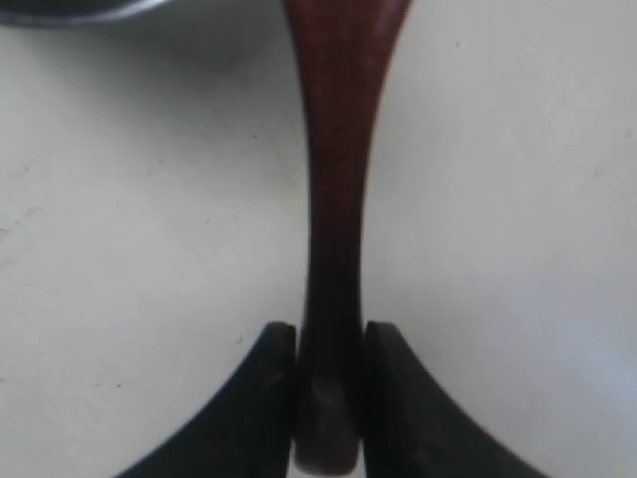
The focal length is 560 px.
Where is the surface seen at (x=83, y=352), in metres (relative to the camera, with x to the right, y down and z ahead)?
(-0.080, 0.038, 0.198)

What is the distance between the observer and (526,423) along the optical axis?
35.6cm

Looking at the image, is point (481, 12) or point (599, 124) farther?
point (599, 124)

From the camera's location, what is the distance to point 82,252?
0.18 m

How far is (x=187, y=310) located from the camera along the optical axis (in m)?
0.21

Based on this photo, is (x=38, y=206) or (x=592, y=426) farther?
(x=592, y=426)

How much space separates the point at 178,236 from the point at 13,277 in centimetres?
4.9

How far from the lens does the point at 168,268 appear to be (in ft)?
0.64

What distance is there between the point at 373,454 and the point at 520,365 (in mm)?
243

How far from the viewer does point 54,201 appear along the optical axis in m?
0.17

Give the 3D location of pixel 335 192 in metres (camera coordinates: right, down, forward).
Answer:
(0.003, -0.008, 0.091)

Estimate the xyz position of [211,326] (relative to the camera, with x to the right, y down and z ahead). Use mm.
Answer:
(-40, 33, 215)

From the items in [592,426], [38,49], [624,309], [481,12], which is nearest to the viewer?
[38,49]

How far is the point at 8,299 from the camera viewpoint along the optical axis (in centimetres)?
17.7

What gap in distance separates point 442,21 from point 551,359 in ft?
0.73

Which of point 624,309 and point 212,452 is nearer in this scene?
point 212,452

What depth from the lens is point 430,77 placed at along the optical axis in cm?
19.6

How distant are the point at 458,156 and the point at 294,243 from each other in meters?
0.07

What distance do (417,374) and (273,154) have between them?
0.11 metres

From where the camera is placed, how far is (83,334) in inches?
7.65

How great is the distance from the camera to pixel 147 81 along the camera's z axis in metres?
0.16

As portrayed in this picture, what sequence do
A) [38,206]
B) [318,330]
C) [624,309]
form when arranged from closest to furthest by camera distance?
1. [318,330]
2. [38,206]
3. [624,309]
